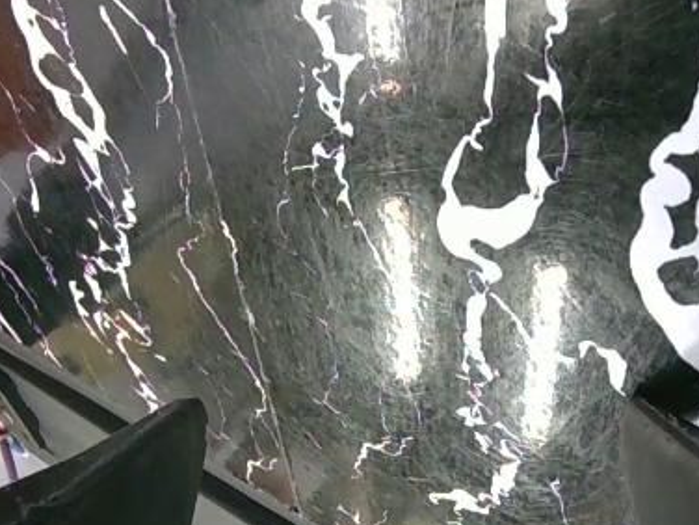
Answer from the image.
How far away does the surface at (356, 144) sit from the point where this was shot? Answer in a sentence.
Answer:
The camera is 15.0 centimetres from the surface at (356, 144).
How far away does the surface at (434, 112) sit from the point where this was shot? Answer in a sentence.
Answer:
The camera is 13.3 centimetres from the surface at (434, 112).
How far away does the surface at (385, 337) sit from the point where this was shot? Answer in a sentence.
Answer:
The camera is 18.3 centimetres from the surface at (385, 337).
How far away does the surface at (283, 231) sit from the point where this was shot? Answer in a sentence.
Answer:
The camera is 18.4 centimetres from the surface at (283, 231).
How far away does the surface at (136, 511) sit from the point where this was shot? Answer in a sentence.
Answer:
The camera is 11.5 centimetres from the surface at (136, 511).
